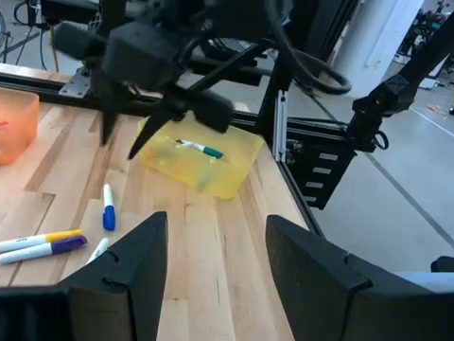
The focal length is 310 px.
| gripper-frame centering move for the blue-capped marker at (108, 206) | left: 121 mm; down: 120 mm |
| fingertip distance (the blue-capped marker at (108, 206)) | 312 mm |
